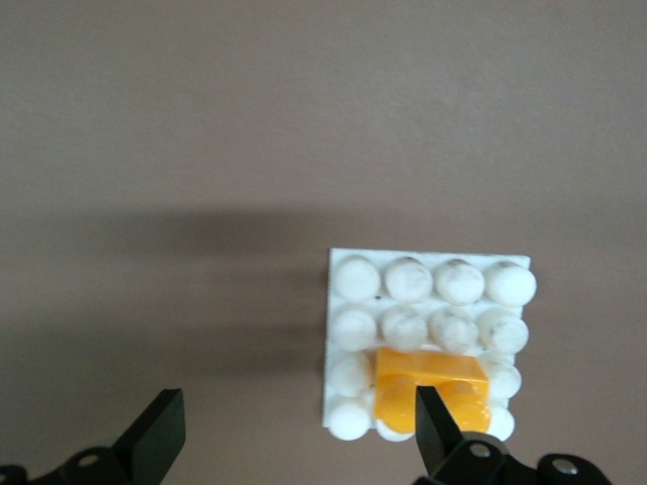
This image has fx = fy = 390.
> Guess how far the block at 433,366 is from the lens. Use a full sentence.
From the lens, the block at 433,366 is about 0.237 m away.
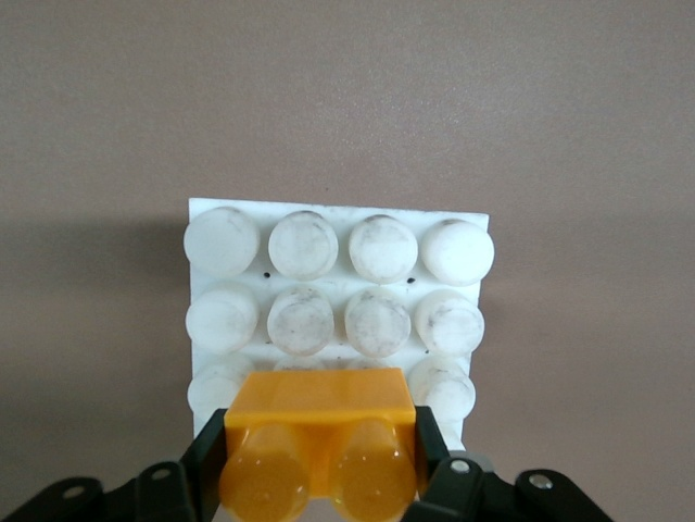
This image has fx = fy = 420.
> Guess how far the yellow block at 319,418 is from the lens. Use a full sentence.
From the lens, the yellow block at 319,418 is about 0.137 m away.
